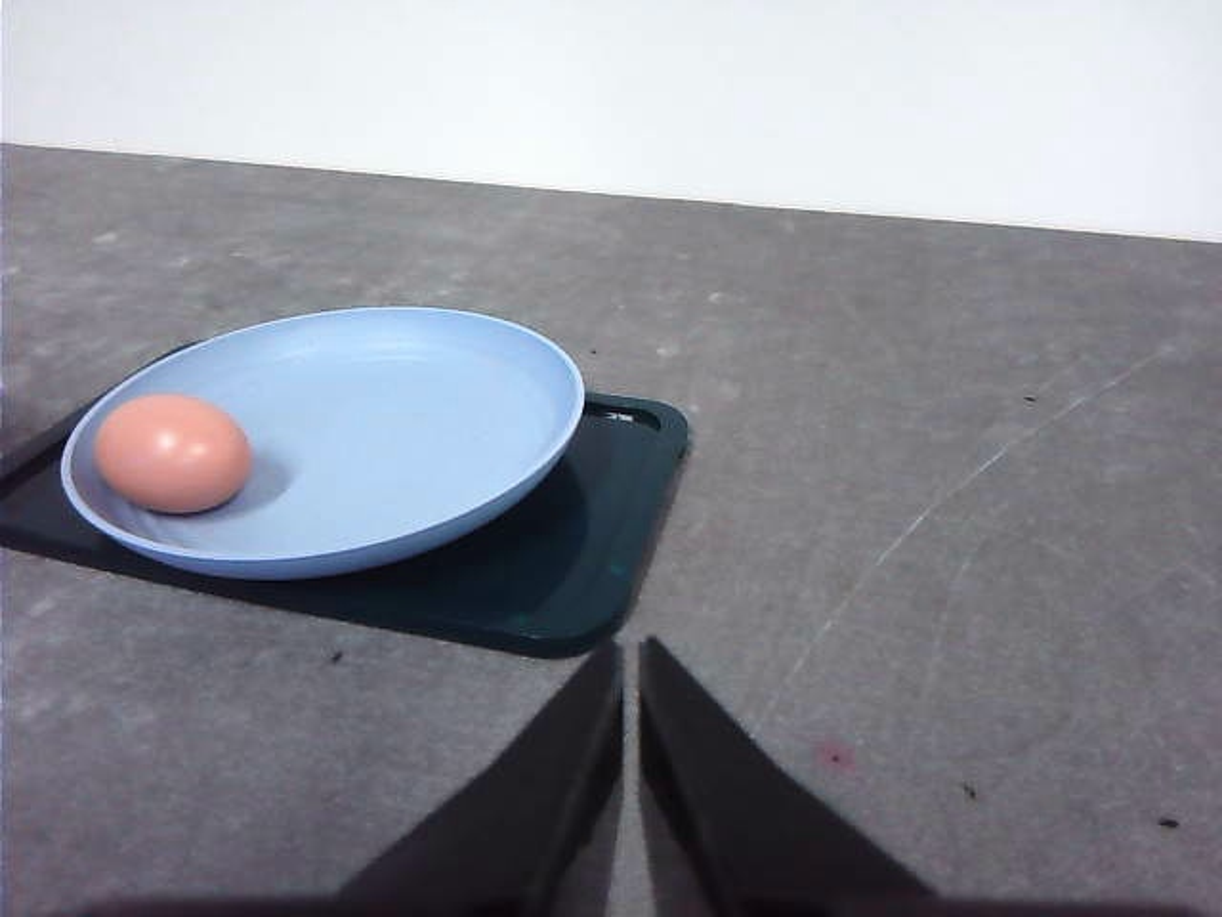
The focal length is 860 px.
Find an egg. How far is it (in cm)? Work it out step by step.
Location: (172, 453)
Edges: (172, 394), (172, 512)
Apparent span = 512 - 394 = 118 px
Physical span ≈ 4.4 cm
Depth = focal length · physical span / apparent span = 860 · 4.4 / 118 = 32.1 cm
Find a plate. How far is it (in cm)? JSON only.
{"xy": [401, 425], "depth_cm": 38.2}
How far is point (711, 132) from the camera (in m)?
0.690
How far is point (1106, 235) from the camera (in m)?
0.665
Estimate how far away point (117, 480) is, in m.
0.310
